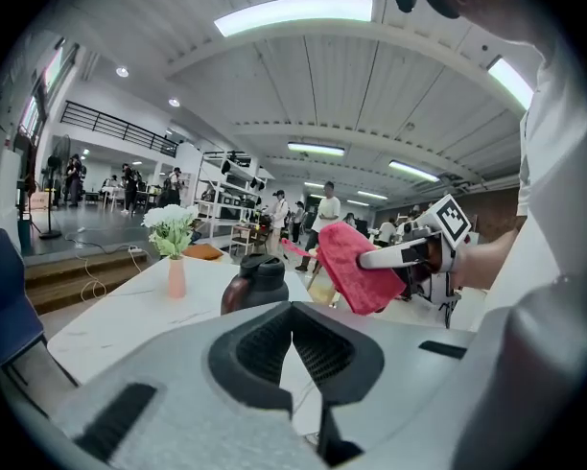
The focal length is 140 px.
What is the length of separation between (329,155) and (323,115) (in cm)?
163.1

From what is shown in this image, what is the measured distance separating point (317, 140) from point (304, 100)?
1208 mm

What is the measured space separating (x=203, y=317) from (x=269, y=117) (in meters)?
3.29

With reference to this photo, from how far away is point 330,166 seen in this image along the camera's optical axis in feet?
14.16

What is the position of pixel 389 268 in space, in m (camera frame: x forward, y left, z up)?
(0.185, -0.138, -0.048)

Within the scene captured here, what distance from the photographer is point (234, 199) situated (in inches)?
123.43

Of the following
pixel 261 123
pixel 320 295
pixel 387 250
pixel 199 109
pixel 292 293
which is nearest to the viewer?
pixel 387 250

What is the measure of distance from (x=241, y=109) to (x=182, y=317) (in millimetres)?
3300

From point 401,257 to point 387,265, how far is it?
2.4 centimetres

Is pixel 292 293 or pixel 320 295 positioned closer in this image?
pixel 292 293

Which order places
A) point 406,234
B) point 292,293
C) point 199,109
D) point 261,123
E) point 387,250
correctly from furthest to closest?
point 261,123 > point 199,109 > point 292,293 > point 406,234 > point 387,250

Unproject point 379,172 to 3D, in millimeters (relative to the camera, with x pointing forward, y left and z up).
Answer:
(3802, -2603, 1880)

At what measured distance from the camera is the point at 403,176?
3571 mm

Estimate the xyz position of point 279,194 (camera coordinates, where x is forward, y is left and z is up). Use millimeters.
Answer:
(3045, 299, 884)

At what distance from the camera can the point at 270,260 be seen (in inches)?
11.74

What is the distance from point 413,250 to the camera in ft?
0.57

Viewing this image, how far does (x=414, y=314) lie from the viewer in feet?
5.82

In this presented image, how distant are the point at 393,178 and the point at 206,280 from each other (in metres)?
5.30

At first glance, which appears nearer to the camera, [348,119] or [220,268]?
[220,268]

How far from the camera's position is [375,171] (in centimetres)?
381.7

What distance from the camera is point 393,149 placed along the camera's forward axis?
2246 mm

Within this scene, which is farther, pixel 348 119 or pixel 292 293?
pixel 348 119

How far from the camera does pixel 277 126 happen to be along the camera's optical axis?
8.463 ft
